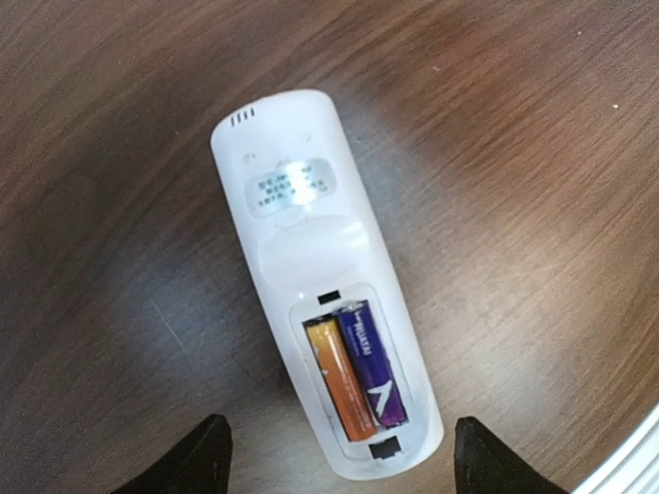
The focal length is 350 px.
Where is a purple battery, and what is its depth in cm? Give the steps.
Position in the image: (365, 347)
Endpoints: (355, 371), (387, 359)
Apparent size = √((387 − 355)² + (371 − 359)²) = 34 px
True size ≈ 1.1 cm
Depth = focal length × true size / apparent size = 350 × 1.1 / 34 = 11.3 cm
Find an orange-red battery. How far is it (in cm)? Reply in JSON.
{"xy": [323, 333], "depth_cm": 10.4}
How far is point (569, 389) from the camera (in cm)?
12.6
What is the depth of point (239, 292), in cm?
12.3
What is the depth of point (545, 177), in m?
0.12
